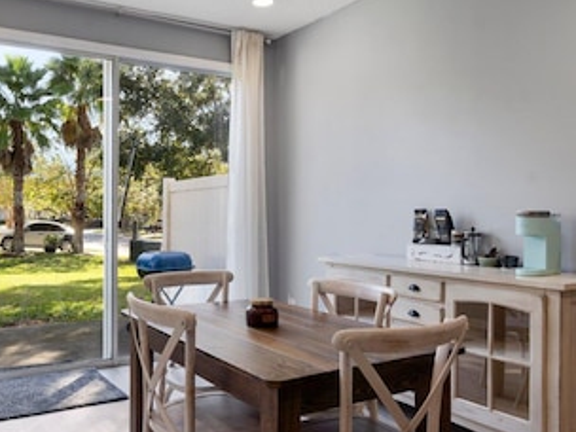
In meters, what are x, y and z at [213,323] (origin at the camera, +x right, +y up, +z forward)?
(-0.31, -0.43, 2.22)

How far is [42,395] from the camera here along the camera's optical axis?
3.38 m

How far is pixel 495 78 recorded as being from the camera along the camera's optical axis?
3339 millimetres

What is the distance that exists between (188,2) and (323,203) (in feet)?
5.99

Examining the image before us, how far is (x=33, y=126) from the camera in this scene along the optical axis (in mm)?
3883

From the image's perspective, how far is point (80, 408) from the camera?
3.21 meters

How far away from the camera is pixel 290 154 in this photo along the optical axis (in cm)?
486

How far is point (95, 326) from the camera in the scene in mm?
4191

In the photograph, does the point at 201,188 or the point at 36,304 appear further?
the point at 201,188

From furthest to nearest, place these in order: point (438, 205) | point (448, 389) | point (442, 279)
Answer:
1. point (438, 205)
2. point (442, 279)
3. point (448, 389)

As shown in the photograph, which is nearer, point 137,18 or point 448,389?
point 448,389

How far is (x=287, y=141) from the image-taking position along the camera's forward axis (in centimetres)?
490

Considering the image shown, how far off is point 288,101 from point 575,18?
2349 millimetres

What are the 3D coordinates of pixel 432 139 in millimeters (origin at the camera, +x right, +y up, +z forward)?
(878, 479, 3684)

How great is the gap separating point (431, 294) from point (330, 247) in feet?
4.94

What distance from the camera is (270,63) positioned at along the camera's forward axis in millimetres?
5006

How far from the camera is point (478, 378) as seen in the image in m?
2.88

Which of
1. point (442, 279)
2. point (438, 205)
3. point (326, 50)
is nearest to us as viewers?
point (442, 279)

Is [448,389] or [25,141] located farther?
[25,141]

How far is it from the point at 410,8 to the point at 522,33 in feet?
2.74

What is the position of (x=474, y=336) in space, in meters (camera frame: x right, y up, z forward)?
(0.89, -0.59, 2.90)

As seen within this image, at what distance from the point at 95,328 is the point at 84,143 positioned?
1.43m

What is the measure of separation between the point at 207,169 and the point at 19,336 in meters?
1.99
